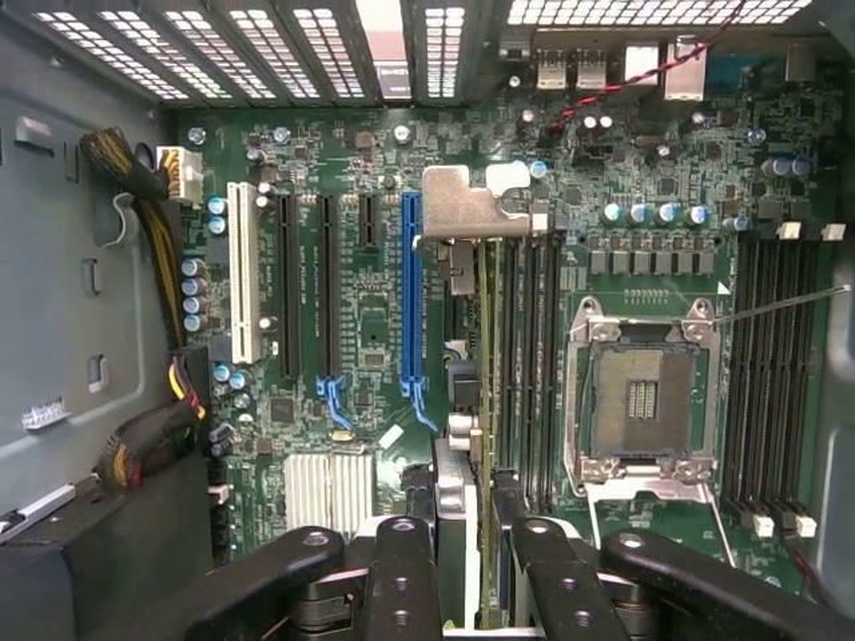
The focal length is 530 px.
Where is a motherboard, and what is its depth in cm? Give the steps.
Pixel: (595, 350)
Edge pixels: (184, 307), (824, 327)
Size in the image = √((824 − 184)² + (327 − 307)²) = 640 px
True size ≈ 31.7 cm
Depth = focal length × true size ÷ size in the image = 530 × 31.7 ÷ 640 = 26.3 cm
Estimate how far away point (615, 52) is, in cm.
23.1
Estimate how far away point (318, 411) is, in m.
0.27
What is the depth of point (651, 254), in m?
0.26
